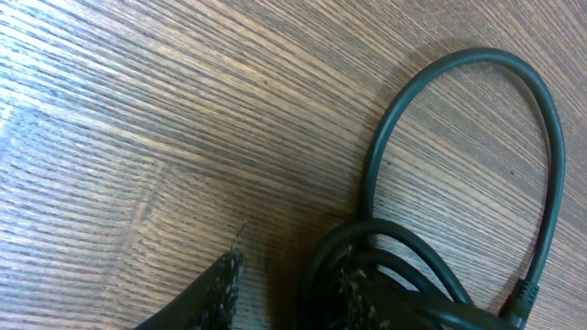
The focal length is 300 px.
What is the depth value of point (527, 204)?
16.1 cm
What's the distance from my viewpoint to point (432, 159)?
12.8 cm
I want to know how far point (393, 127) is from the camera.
11.5 cm
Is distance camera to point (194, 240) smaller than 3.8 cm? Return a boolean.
false
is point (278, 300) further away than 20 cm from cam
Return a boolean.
false
